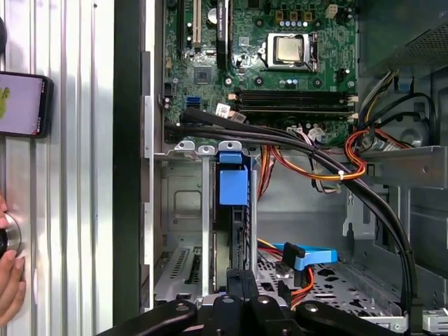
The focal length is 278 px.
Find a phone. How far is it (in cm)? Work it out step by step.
Position in the image: (24, 104)
Opposite edges: (23, 137), (27, 74)
Size in the image = sqrt((27 - 23)^2 + (137 - 74)^2) = 63 px
Real size: about 7.8 cm
Distance from the camera = focal length * real size / size in the image = 278 * 7.8 / 63 = 34.4 cm
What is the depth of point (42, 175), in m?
0.358
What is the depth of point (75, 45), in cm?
35.9
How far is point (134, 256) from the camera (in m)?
0.189
